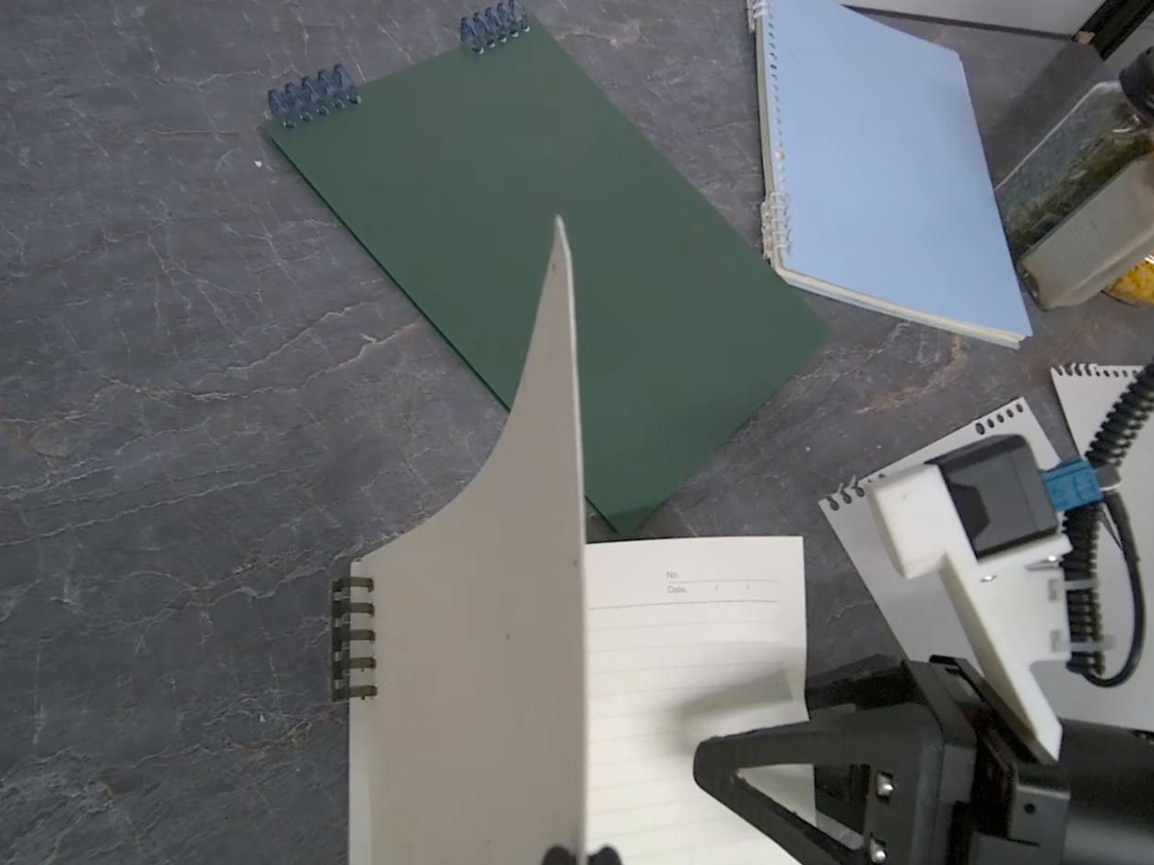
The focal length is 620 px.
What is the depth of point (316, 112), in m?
0.321
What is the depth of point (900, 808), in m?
0.189
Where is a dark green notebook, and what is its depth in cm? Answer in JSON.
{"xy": [475, 146], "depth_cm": 34.2}
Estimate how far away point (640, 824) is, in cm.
24.4
